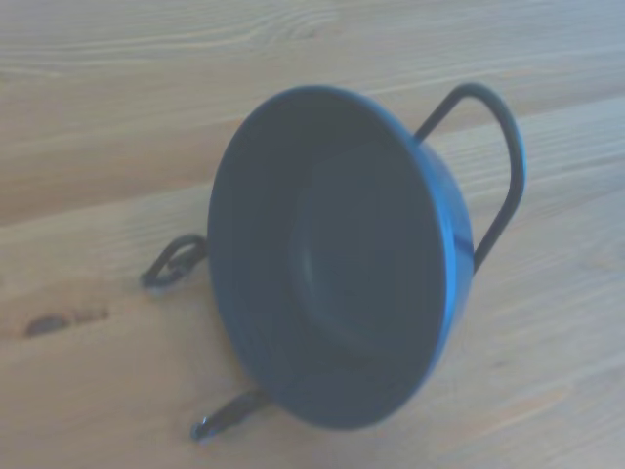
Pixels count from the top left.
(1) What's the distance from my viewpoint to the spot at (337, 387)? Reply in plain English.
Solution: Roughly 10.5 in.
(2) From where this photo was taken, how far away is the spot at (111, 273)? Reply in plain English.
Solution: 11.8 in.
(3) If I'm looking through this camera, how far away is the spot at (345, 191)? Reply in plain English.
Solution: It's 11.4 in away.
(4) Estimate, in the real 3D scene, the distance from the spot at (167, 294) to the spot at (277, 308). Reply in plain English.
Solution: approx 2.2 in
